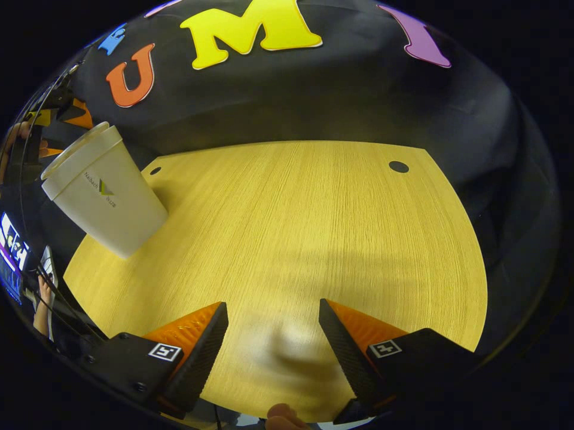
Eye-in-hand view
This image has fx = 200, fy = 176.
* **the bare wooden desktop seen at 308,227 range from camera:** 340 millimetres.
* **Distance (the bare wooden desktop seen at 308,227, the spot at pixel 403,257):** 180 millimetres.
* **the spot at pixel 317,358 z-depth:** 185 millimetres.
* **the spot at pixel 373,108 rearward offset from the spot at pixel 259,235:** 54 millimetres.
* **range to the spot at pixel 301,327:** 222 millimetres.
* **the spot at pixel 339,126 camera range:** 480 millimetres.
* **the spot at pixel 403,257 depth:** 266 millimetres.
